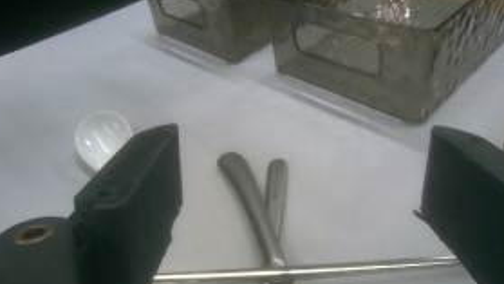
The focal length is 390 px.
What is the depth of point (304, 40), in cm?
32.7
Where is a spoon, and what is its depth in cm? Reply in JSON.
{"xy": [103, 131], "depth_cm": 30.5}
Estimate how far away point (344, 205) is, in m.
0.242
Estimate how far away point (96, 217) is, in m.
0.066
